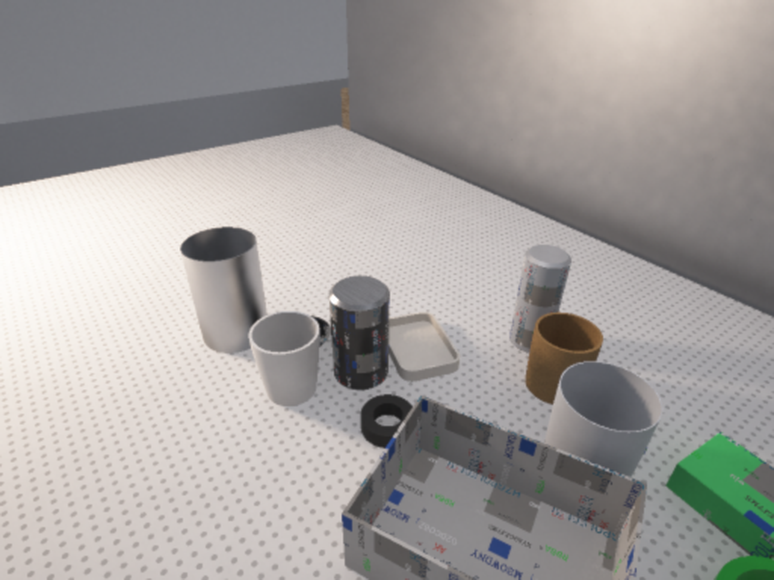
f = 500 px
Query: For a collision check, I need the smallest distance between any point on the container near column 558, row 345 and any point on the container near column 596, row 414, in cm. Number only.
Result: 4.5
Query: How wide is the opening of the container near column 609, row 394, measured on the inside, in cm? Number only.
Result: 8.2
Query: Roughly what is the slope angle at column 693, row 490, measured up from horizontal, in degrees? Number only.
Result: 90
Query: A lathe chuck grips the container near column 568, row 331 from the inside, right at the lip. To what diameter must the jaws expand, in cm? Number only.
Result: 6.6
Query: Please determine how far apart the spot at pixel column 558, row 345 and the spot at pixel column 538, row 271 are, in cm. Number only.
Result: 9.8
